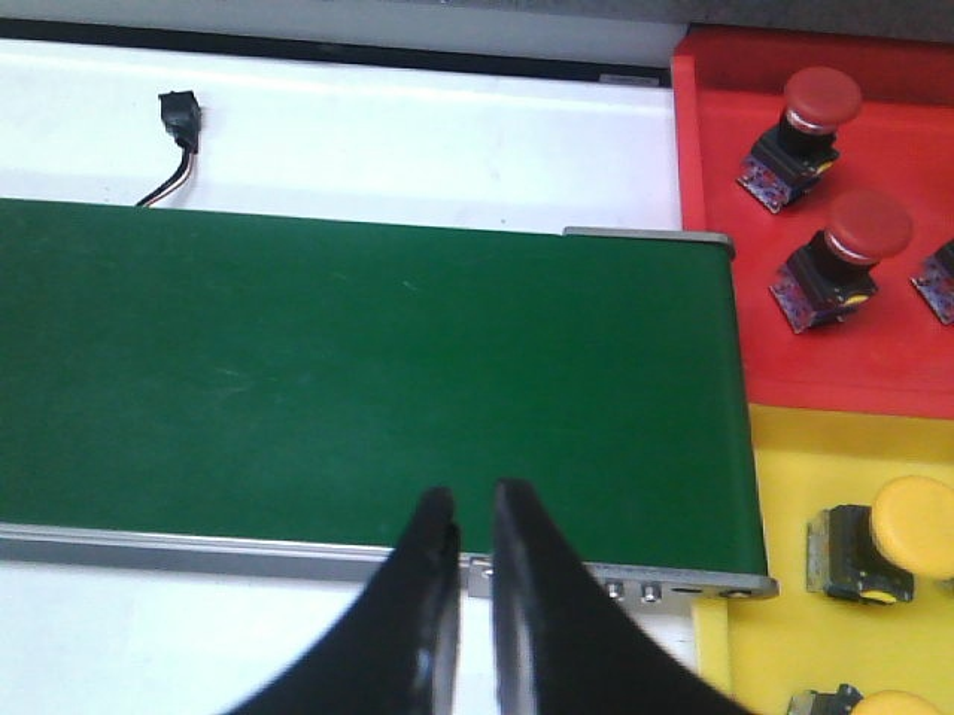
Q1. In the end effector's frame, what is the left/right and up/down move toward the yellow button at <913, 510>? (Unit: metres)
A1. right by 0.157 m, down by 0.082 m

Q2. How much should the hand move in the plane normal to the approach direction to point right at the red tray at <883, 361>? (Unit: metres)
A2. right by 0.208 m, down by 0.074 m

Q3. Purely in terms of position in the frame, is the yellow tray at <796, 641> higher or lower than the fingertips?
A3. lower

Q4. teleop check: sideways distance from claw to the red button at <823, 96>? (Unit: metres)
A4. right by 0.170 m

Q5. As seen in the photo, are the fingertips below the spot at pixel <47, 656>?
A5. no

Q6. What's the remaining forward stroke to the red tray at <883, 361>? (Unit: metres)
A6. 0.260 m

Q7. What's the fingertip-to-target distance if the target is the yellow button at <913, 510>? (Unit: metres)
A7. 0.224 m

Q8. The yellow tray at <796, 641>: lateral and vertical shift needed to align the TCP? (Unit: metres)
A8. right by 0.136 m, down by 0.163 m

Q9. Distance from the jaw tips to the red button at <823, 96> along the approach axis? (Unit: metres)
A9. 0.292 m

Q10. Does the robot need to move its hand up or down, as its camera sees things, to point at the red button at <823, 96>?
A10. up

